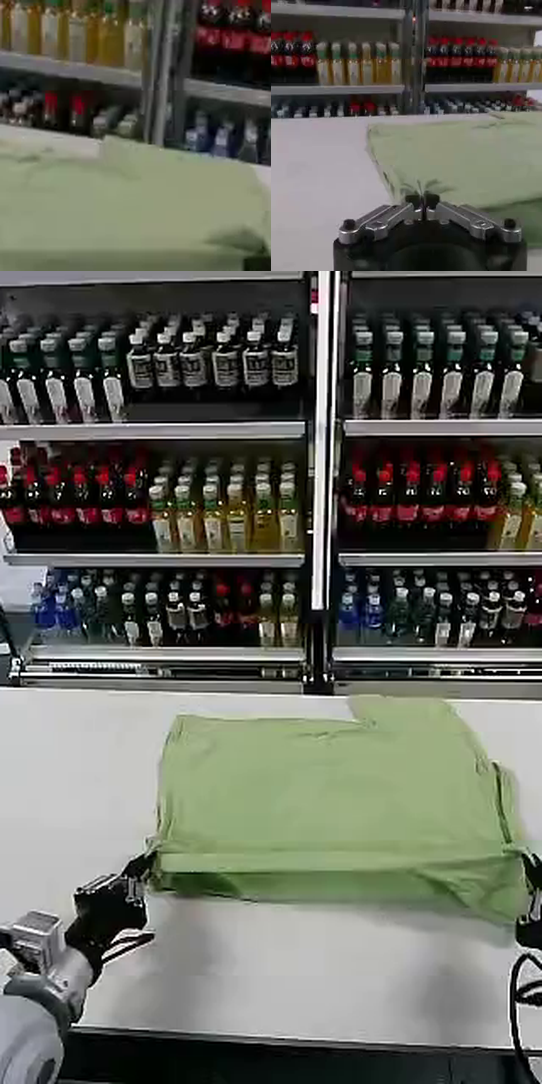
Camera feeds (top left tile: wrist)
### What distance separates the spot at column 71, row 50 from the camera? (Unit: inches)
55.7

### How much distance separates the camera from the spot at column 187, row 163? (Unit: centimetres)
59.6

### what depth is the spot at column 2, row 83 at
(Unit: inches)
66.9

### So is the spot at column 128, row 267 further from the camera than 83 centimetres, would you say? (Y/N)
N

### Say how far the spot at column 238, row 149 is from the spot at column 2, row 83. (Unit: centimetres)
77.7

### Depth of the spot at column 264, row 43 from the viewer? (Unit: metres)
1.295

